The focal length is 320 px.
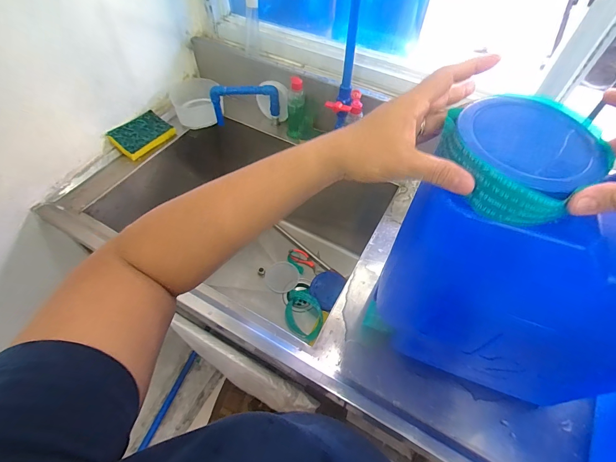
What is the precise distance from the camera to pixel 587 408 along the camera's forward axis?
51.5 cm

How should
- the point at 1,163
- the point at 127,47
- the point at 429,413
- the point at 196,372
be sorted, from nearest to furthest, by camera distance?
1. the point at 429,413
2. the point at 1,163
3. the point at 127,47
4. the point at 196,372

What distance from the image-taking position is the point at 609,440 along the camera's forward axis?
0.447m

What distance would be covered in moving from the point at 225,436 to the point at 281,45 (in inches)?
36.72

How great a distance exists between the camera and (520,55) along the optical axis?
2.119 meters

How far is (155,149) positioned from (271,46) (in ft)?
1.404

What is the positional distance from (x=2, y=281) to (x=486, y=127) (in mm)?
927

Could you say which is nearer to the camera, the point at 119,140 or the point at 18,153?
the point at 18,153

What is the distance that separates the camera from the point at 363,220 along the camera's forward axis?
4.133 feet

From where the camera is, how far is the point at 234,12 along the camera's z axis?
0.931 meters

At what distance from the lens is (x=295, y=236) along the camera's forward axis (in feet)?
3.758

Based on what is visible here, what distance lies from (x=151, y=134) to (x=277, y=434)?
32.16 inches

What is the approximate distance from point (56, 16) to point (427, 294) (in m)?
0.828

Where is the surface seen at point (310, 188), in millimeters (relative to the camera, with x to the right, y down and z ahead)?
(2, -40, 304)

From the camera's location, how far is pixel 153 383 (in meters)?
1.171

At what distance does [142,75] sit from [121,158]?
250mm

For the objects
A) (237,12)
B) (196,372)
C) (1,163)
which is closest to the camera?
(1,163)

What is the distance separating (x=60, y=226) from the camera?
2.287 feet

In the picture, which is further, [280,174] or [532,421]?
[532,421]

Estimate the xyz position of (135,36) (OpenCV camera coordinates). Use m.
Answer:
(-0.435, -0.491, 0.812)

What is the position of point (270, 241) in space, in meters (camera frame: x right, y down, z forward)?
(-0.128, 0.035, 1.100)

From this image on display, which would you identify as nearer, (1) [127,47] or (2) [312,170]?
(2) [312,170]

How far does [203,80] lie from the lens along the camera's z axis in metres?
1.030
